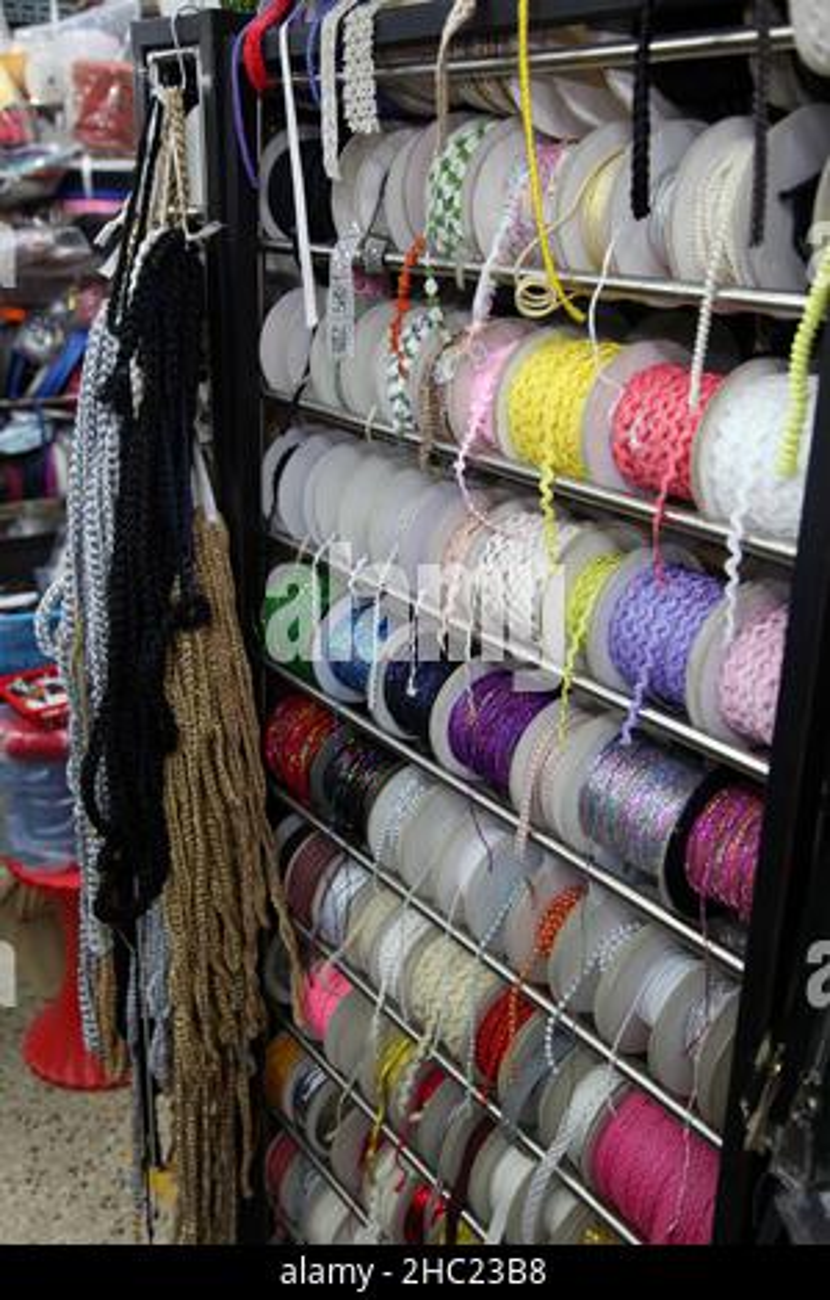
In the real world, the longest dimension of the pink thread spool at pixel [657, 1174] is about 0.11 metres.
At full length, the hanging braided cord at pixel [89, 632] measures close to 0.57 metres.
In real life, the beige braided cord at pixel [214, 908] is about 0.59 metres long.
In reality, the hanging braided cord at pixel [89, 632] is 0.05 metres wide.
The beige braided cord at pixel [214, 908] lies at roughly 1.54 metres from the camera.
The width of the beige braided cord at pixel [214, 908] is 0.10 metres.
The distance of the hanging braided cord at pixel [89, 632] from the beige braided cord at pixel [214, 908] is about 0.25 metres.
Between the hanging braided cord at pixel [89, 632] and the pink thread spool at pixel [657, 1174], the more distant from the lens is the hanging braided cord.
